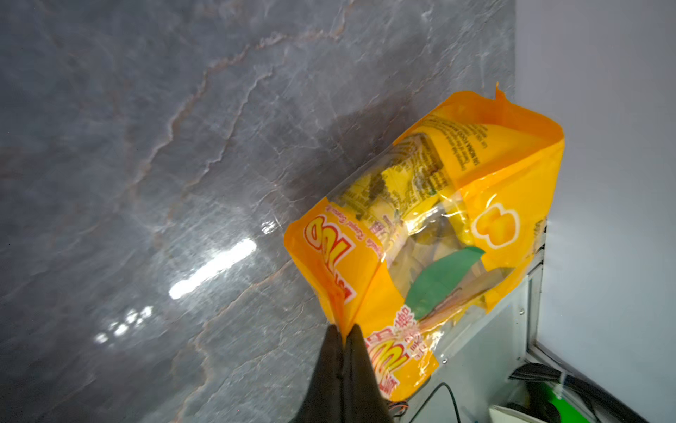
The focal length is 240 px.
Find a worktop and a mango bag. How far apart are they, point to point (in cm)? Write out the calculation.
Worktop: at (146, 147), depth ≈ 11.0 cm
Mango bag: at (457, 219), depth ≈ 10.9 cm
Gap across the image ≈ 14.7 cm
Depth gap = 11.0 - 10.9 = 0.1 cm
Straight-line distance = √(gap across the image² + depth gap²) = √(14.7² + 0.1²) = 14.7 cm
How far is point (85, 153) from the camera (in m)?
0.101
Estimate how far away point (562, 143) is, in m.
0.115
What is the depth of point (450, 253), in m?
0.113
